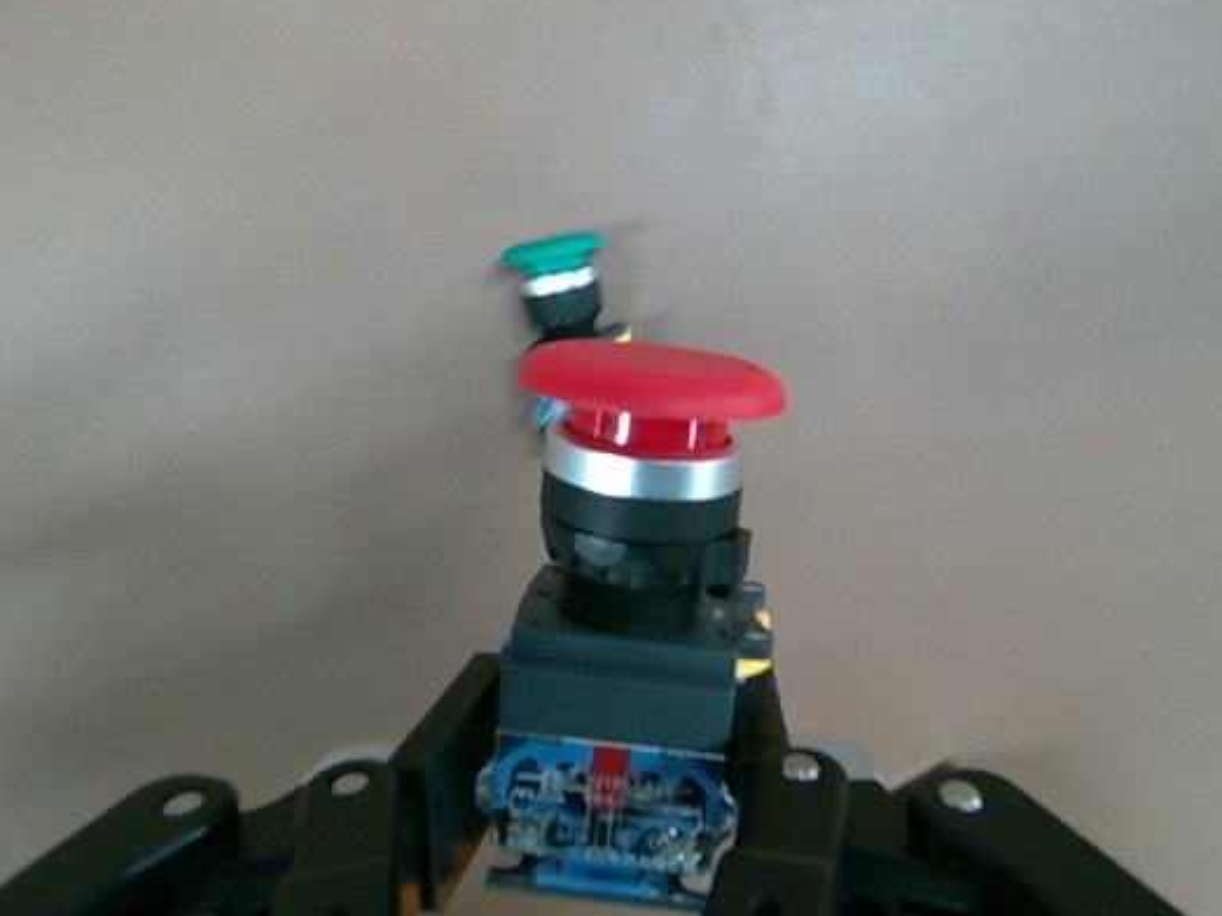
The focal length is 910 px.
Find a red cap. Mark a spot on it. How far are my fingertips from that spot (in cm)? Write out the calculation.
Where the fingertips would meet: at (614, 692), depth ≈ 16.4 cm
Red cap: at (650, 384), depth ≈ 12.5 cm
Ahead = object depth − fingertip depth = 12.5 − 16.4 = -3.9 cm
Right of the fingertips ≈ 0.8 cm
Down from the fingertips ≈ -5.7 cm
Total distance = √(ahead² + right² + down²) = √((-3.9)² + 0.8² + (-5.7)²) = 7.0 cm
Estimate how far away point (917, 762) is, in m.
0.39
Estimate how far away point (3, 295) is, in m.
0.35
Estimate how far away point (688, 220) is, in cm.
35.5
